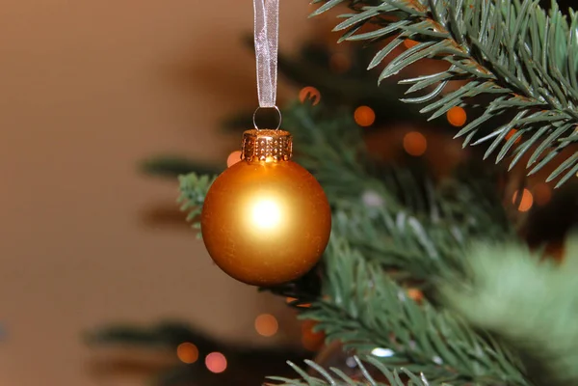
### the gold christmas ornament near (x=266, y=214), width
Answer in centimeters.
~3.1 cm

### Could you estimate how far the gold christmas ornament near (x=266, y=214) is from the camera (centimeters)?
~25.3 cm

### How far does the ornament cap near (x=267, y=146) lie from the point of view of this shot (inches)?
~10.2 in

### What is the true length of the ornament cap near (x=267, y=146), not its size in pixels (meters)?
~0.012 m

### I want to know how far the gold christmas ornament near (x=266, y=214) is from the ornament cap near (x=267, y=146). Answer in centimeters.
~1.8 cm

